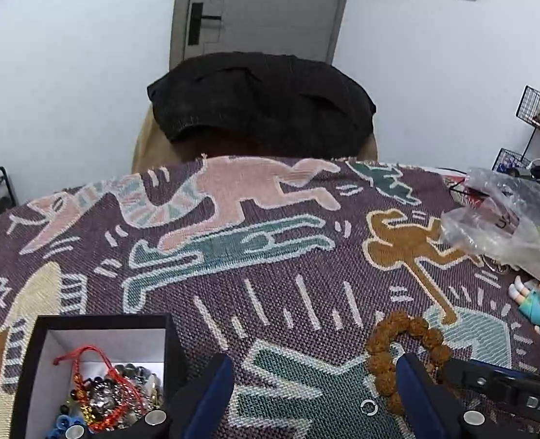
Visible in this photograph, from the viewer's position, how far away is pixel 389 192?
1.466 ft

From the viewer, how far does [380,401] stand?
0.178 m

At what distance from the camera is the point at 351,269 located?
29.6cm

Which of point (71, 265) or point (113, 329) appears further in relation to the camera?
point (71, 265)

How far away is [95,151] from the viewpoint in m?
1.439

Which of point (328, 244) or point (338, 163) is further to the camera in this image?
point (338, 163)

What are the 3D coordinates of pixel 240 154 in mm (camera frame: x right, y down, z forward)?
(-62, -136, 609)

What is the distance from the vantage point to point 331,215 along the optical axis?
14.76 inches

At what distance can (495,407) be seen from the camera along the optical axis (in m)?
0.162

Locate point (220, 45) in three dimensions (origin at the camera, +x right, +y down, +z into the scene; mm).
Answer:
(-285, -917, 1364)

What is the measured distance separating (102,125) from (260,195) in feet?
4.644

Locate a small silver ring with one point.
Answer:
[368, 406]

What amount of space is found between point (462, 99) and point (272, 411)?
108.2cm

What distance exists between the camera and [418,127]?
1055mm

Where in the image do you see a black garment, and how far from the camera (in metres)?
(261,101), 0.588 metres

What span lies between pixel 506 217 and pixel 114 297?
1.622ft

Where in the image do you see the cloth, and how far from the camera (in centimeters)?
(290, 291), 26.6 centimeters

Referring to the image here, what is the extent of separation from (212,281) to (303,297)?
0.086 metres

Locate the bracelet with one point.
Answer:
(387, 344)

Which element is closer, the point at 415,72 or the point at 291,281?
the point at 291,281

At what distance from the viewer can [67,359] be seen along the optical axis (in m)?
0.166

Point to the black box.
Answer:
(91,330)
